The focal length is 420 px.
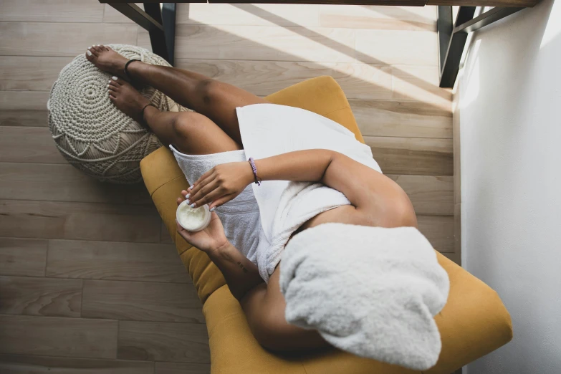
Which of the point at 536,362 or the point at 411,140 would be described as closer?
the point at 536,362

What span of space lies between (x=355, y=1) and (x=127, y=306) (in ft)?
4.41

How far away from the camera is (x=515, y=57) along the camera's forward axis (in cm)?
123

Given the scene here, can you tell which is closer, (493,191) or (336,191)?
(336,191)

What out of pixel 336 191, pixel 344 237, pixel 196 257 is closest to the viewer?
pixel 344 237

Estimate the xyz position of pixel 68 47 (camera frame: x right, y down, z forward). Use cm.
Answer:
(-89, -59, 176)

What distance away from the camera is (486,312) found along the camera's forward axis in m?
0.96

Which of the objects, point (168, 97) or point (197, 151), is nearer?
point (197, 151)

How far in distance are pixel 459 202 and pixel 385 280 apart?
1147 millimetres

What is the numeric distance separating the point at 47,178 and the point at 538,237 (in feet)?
5.70

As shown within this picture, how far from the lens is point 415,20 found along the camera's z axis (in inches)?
68.6

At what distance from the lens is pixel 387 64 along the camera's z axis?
5.67 ft

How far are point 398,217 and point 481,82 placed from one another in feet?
2.69

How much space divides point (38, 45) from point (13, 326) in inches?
45.3

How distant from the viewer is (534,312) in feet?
3.66

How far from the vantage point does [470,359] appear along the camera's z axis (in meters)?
0.97

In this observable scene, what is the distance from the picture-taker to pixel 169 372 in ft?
5.21

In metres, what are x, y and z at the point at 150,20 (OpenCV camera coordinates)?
(-0.46, -0.59, 1.48)

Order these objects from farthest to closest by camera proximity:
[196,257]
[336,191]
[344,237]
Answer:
1. [196,257]
2. [336,191]
3. [344,237]

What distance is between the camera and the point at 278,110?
1.20m

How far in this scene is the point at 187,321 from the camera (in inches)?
63.2

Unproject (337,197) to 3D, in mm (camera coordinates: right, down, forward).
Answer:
(138, 25, 1003)

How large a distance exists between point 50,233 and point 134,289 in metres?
0.41
